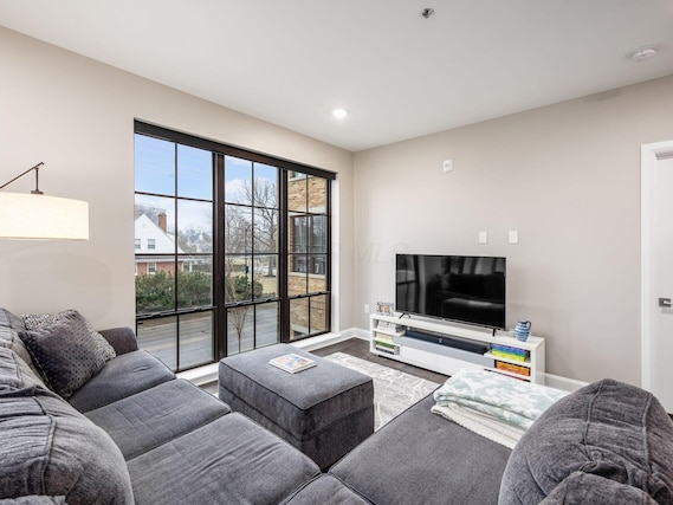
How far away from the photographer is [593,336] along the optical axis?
291 centimetres

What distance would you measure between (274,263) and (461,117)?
253 cm

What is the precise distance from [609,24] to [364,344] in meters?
3.68

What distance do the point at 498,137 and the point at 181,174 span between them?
3.12 metres

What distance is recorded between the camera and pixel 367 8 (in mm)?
1888

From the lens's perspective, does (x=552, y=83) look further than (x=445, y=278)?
No

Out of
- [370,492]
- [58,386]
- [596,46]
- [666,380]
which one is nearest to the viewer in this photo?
[370,492]

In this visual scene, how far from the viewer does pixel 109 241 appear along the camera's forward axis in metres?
2.51

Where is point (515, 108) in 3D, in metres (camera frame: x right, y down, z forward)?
(1.69, -1.37, 3.19)

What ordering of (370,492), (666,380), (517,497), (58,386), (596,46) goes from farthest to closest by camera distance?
(666,380)
(596,46)
(58,386)
(370,492)
(517,497)

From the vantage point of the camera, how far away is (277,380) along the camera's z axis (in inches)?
80.5

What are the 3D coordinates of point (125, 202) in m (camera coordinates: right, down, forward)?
(-1.64, -0.39, 2.59)

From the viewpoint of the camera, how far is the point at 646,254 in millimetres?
2680

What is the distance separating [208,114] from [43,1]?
51.7 inches

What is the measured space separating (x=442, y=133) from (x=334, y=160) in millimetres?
1378

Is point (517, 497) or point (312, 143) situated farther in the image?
point (312, 143)

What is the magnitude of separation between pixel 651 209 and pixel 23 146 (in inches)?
179

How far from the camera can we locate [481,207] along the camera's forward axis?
11.6 feet

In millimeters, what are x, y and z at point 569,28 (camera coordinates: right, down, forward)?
(1409, -1353, 2047)

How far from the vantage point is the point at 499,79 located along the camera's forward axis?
2.66 m

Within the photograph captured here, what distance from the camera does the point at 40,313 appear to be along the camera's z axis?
2.20m

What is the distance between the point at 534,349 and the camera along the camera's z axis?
2865 mm

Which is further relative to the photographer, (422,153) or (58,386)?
(422,153)
